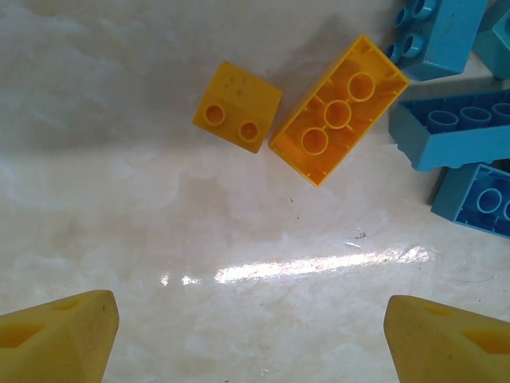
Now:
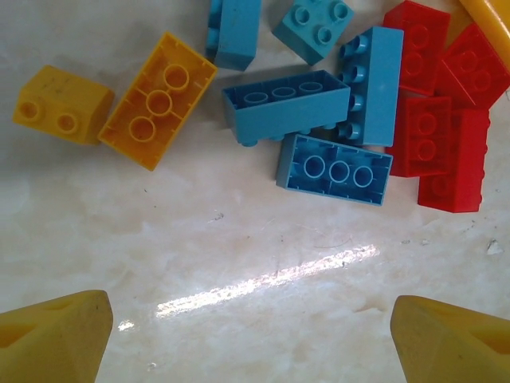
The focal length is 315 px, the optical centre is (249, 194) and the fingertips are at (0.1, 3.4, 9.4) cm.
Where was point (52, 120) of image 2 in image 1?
[234, 127]
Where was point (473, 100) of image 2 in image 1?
out of view
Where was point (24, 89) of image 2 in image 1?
[208, 90]
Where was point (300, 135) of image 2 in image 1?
[483, 165]
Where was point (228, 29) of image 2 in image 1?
[440, 37]
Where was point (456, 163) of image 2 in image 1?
out of view
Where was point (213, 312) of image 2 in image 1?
[335, 330]
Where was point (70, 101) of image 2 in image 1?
[251, 106]
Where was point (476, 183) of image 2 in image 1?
out of view
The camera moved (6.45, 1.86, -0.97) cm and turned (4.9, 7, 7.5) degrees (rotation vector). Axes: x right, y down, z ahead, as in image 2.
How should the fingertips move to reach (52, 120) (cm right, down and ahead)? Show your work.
Match in image 1: (234, 127)
Lens distortion: small
With the camera's turn undone = (234, 127) rotated by (-4.9, -7, -7.5) degrees = (189, 159)
Parallax in x = 189 - 52 = 137 px
Pixels from centre = 189 - 249 = -60 px
Depth = (focal length · move right - pixels from centre · move ahead) / parallax = (315 · 6.45 - (-60) · (-0.97)) / 137 = (2031.75 - 58.2) / 137 = 1973.55 / 137 = 14.4 cm
Right of the camera ≈ -9.2 cm
Down from the camera ≈ -3.4 cm
From the fingertips = (right, down, depth) - fingertips = (-9.2, -3.4, 14.4) - (0.1, 3.4, 9.4) = (-9.3, -6.8, 5.0) cm
Between the fingers? no
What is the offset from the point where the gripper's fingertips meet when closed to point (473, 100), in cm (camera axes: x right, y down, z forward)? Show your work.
Match in image 1: out of view, so can't triangulate
Estimated depth ≈ 19.4 cm
Right of the camera ≈ 14.0 cm
Down from the camera ≈ -5.8 cm
From the fingertips = (right, down, depth) - fingertips = (14.0, -5.8, 19.4) - (0.1, 3.4, 9.4) = (13.9, -9.2, 10.0) cm
Between the fingers? no
